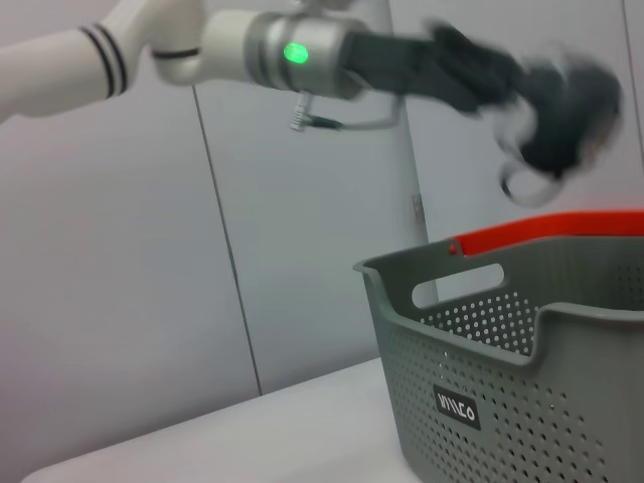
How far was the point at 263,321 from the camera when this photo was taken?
883mm

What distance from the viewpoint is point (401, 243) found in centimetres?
94.5

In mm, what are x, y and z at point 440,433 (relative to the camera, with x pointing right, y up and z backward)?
(88, -149, -479)

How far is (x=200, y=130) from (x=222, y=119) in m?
0.034

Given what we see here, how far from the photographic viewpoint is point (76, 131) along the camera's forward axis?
784mm

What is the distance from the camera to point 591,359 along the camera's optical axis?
0.311 m

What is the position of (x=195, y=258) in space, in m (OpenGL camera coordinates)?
(-0.184, -0.021, -0.845)

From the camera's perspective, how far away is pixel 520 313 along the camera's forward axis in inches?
25.81

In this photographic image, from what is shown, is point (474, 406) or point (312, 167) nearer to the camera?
point (474, 406)

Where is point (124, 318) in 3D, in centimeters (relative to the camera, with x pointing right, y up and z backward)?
(-27.3, -10.1, -81.9)

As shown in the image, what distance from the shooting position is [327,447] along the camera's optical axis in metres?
0.645

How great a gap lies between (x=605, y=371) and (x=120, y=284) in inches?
25.82

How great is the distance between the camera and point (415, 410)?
51.5 cm

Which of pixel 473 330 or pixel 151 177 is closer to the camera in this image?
pixel 473 330

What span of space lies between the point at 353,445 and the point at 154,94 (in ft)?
1.681

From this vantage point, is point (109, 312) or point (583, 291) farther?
point (109, 312)

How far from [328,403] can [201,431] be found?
0.160 metres

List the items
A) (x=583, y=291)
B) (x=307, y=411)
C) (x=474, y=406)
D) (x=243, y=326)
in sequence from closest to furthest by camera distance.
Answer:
(x=474, y=406)
(x=583, y=291)
(x=307, y=411)
(x=243, y=326)

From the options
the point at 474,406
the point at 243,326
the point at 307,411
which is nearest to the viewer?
the point at 474,406

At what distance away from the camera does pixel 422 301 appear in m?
0.974

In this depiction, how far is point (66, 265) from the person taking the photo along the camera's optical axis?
2.597ft

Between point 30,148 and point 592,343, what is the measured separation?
703 millimetres

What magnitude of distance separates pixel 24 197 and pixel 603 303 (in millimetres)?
684
